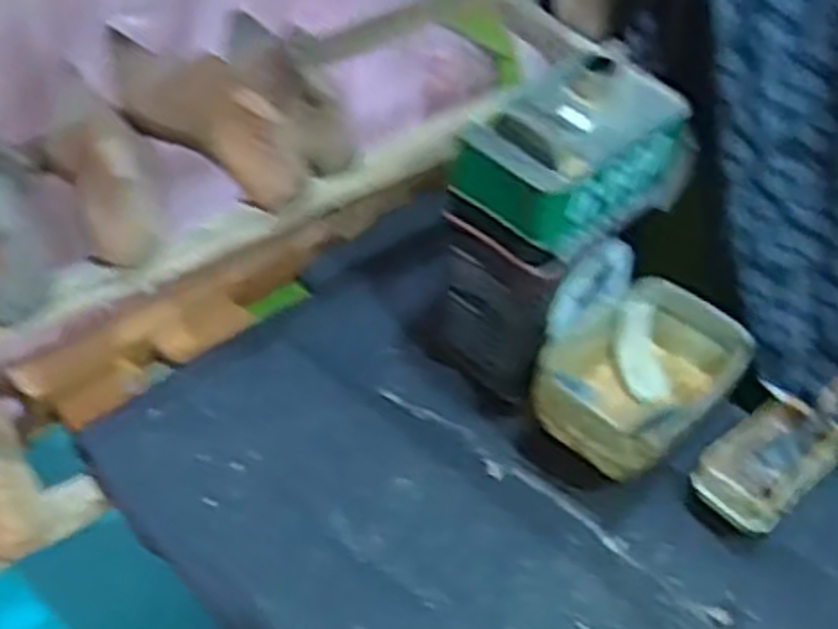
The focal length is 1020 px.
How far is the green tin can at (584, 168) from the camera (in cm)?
79.8
